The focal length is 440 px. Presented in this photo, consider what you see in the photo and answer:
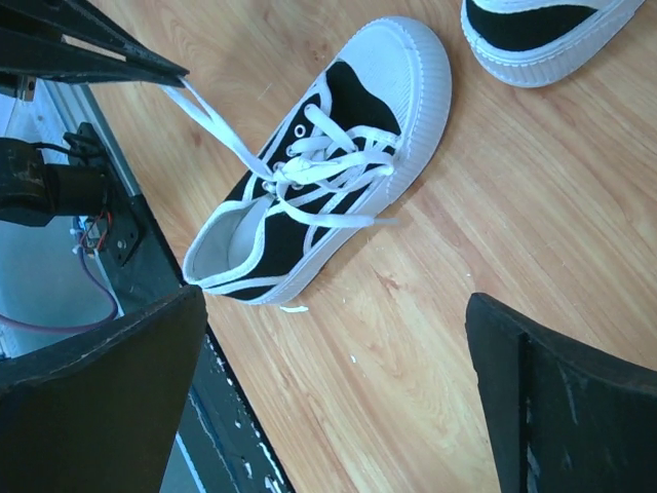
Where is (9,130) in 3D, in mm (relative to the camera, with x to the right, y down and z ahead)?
(-540, -197, 770)

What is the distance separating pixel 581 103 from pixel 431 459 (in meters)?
0.26

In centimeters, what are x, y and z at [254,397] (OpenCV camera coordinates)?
(-7.1, 14.6, 43.1)

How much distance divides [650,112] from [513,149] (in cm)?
7.2

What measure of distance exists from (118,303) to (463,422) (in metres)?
0.46

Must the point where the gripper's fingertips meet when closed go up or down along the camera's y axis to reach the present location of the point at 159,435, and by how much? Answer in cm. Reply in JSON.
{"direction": "down", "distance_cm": 3.1}

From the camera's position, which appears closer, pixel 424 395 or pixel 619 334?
pixel 619 334

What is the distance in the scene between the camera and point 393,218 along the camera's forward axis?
0.32 meters

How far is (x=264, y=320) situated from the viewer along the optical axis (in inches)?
16.40

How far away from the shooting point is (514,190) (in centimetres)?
26.9

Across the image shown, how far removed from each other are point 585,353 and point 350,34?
0.32 meters

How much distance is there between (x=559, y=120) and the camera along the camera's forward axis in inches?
9.86

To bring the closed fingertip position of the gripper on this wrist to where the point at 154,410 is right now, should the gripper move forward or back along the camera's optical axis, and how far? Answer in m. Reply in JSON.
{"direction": "back", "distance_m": 0.038}

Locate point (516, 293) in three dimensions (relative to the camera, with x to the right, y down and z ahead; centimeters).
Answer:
(11.9, 2.9, 27.2)

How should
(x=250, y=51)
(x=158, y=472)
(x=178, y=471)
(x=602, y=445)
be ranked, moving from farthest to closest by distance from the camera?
(x=178, y=471) > (x=250, y=51) > (x=158, y=472) > (x=602, y=445)

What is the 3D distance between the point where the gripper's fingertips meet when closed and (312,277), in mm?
209

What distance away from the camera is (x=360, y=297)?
347mm

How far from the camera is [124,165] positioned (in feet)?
1.82

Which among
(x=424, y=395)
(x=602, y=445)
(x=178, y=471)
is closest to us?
(x=602, y=445)

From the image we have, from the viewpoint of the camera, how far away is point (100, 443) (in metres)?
0.09

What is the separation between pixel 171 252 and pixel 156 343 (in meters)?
0.42

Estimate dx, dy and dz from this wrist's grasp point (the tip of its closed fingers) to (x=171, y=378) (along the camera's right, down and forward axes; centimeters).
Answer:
(-4.4, 1.9, -2.8)

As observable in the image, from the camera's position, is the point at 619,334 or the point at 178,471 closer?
the point at 619,334

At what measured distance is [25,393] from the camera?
7.1 cm

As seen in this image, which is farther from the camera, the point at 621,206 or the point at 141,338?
the point at 621,206

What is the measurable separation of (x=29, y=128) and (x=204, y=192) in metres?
0.45

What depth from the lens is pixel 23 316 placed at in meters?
0.78
